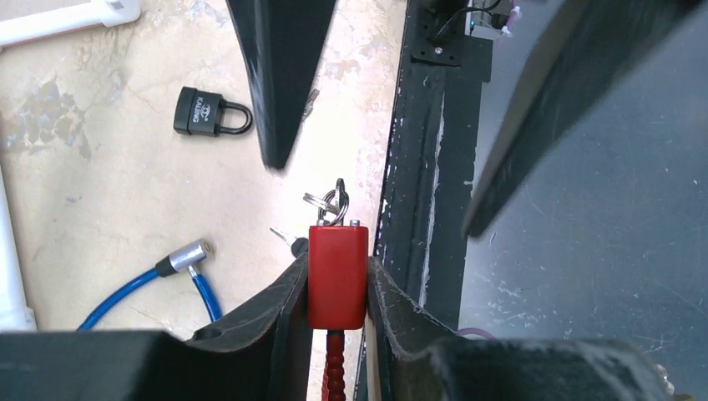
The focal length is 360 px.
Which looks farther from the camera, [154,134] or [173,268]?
[154,134]

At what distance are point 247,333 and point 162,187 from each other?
42.8 cm

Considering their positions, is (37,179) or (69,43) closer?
(37,179)

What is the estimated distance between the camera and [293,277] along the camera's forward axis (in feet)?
0.364

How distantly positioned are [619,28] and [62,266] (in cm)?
53.4

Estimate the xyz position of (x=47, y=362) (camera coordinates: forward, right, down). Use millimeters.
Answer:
(32, -28, 14)

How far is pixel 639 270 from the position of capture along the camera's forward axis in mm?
455

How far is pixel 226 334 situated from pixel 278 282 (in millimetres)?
37

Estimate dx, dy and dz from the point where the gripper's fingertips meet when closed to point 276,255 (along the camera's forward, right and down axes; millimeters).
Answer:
(284, -92, 38)

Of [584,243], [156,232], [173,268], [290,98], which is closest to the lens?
[290,98]

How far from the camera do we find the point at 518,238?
0.451m

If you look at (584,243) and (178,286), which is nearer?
(178,286)

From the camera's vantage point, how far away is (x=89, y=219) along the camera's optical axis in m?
0.423

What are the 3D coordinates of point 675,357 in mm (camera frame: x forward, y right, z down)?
(438, 390, 190)

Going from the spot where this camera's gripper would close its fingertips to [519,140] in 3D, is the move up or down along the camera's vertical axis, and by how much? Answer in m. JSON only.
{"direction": "up", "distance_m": 0.041}

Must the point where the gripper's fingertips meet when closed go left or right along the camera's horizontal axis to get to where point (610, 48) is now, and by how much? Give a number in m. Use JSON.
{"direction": "right", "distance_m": 0.062}

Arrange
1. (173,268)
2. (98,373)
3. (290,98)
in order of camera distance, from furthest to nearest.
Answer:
(173,268) > (290,98) > (98,373)

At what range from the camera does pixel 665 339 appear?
441 mm

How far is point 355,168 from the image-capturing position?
0.459 m

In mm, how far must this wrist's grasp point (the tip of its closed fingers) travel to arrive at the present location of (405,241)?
303

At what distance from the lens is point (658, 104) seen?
1.647 ft

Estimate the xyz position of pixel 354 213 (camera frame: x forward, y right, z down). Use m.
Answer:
(0.449, -0.007, 0.012)

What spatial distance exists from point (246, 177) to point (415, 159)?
21.4 cm

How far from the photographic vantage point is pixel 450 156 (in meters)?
0.464

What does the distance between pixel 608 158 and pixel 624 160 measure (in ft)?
0.079

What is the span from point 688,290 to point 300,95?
0.570m

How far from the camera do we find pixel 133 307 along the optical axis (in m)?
0.409
